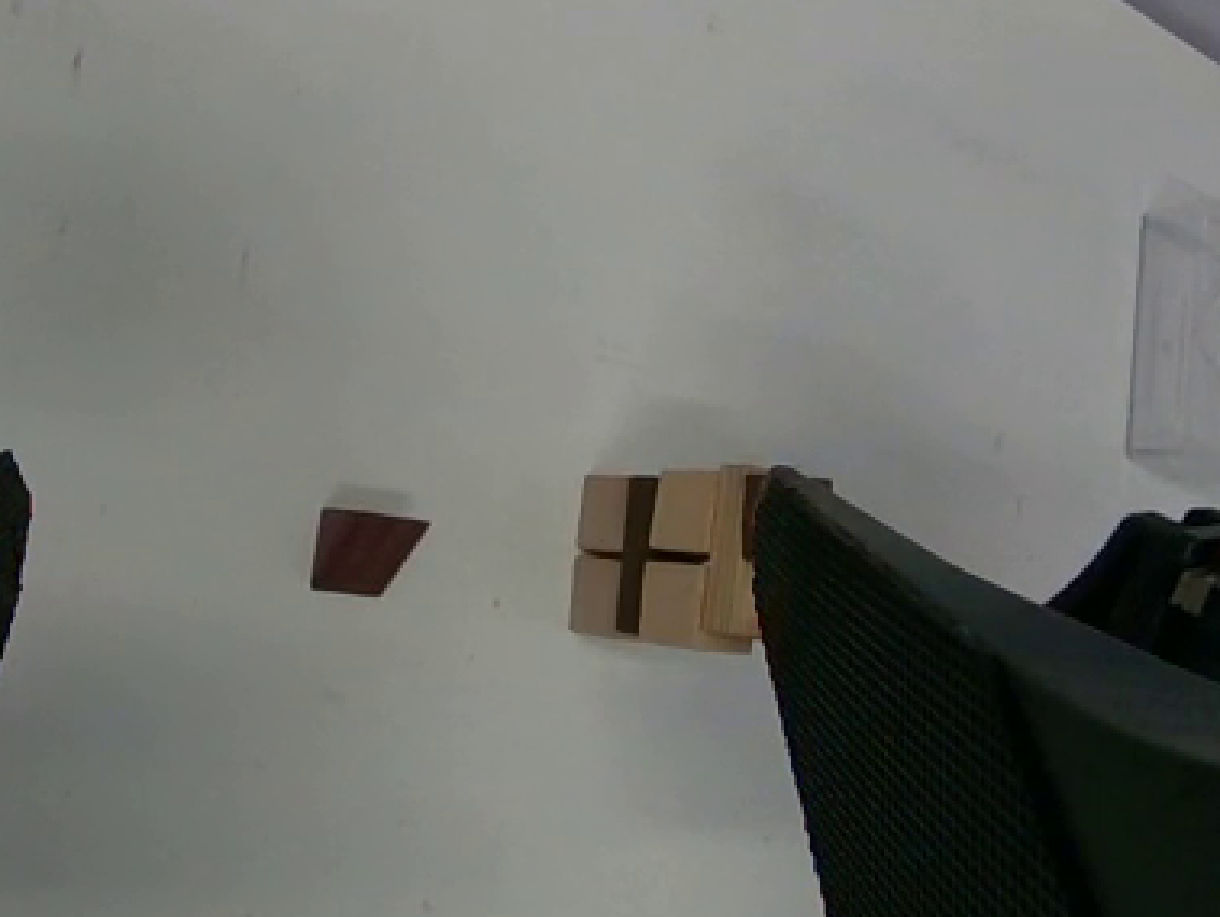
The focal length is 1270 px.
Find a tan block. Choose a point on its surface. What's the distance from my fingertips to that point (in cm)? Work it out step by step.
Where the fingertips would meet: at (380, 478), depth ≈ 14.9 cm
Tan block: at (676, 586), depth ≈ 45.9 cm
Forward = object depth − fingertip depth = 45.9 − 14.9 = 31.0 cm
Right of the fingertips ≈ 9.5 cm
Down from the fingertips ≈ 7.6 cm
Straight-line distance = √(forward² + right² + down²) = √(31.0² + 9.5² + 7.6²) = 33.3 cm
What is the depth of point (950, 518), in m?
0.64
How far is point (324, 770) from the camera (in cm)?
44.4
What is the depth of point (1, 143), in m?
0.40
